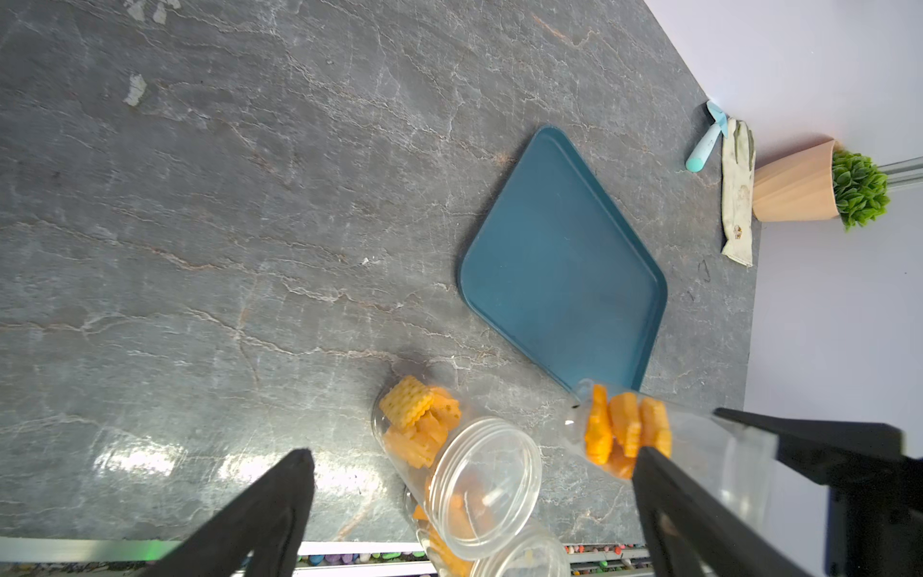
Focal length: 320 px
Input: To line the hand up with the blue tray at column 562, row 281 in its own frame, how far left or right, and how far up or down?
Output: 110 mm to the right, then 74 mm down
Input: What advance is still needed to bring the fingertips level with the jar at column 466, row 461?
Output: About 42 mm
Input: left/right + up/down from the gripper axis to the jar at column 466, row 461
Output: 1 mm to the right, then 55 mm down
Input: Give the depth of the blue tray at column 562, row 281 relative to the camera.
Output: About 365 mm
